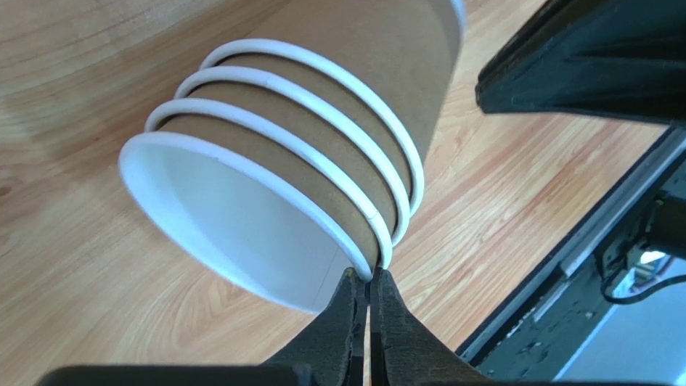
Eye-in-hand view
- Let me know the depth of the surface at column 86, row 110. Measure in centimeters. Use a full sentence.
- The distance from the camera to the surface at column 86, row 110 is 18.4 centimeters.
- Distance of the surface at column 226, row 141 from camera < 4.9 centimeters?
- No.
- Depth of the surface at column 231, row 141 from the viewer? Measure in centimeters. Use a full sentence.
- Looking through the camera, the surface at column 231, row 141 is about 12.0 centimeters away.
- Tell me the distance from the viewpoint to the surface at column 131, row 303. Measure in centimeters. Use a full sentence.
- Relative to the camera, the surface at column 131, row 303 sits at a depth of 21.0 centimeters.
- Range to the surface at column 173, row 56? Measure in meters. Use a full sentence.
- The distance from the camera to the surface at column 173, row 56 is 0.196 meters.
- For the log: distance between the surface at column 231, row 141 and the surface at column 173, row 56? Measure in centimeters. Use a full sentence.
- The distance of the surface at column 231, row 141 from the surface at column 173, row 56 is about 9.6 centimeters.
